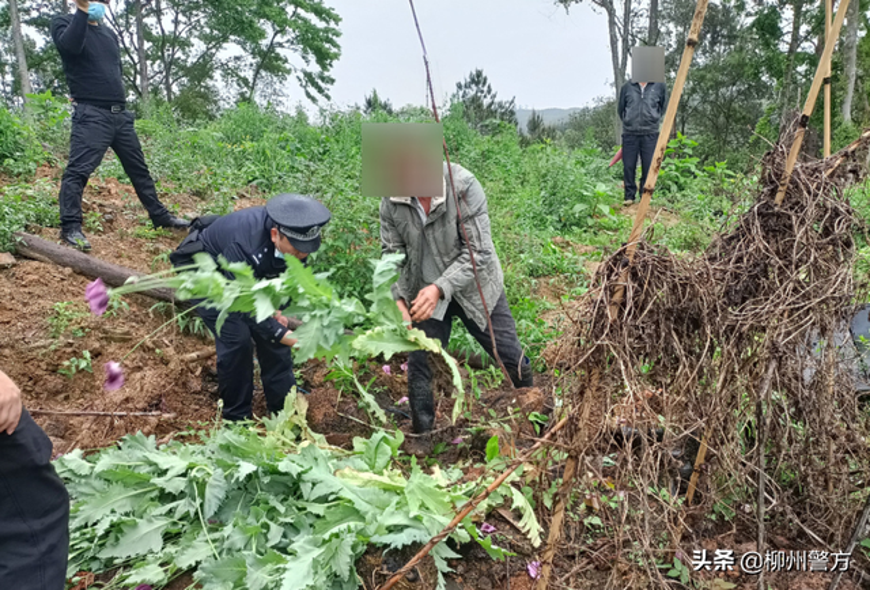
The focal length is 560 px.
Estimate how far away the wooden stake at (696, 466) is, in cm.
232.2
